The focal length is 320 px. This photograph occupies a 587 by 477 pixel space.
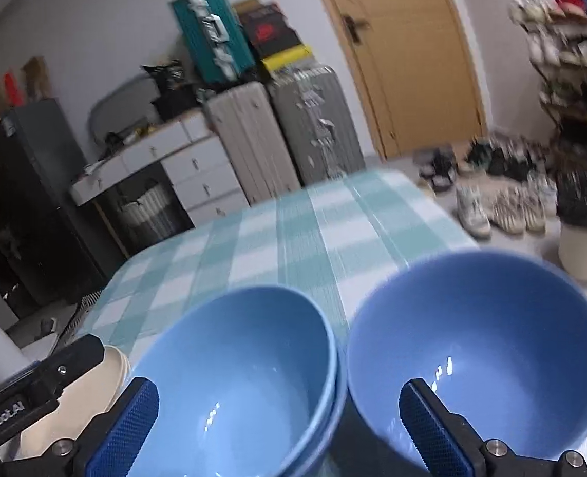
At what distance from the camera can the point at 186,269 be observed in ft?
1.83

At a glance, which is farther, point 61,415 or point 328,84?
point 328,84

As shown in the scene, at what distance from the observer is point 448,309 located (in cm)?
21.8

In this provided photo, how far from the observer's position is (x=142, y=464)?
0.15 meters

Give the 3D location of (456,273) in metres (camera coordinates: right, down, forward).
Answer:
(0.124, 0.022, 0.217)

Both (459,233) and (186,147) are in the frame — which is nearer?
(459,233)

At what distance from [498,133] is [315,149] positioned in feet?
5.00

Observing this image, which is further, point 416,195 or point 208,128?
point 208,128

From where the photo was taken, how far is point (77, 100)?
1.75 meters

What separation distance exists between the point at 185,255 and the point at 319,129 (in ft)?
3.79

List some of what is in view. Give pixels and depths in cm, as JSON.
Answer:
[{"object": "lone blue bowl", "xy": [479, 353], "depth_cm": 20.4}]

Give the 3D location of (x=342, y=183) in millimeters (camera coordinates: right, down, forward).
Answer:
(104, -121, 668)

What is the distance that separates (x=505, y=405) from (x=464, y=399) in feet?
0.11

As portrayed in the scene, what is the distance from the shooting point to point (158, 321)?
438 millimetres

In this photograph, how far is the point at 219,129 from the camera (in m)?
1.53

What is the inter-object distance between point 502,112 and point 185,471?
255.7 cm

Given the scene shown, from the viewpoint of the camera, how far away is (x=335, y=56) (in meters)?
1.81

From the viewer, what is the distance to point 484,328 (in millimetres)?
208
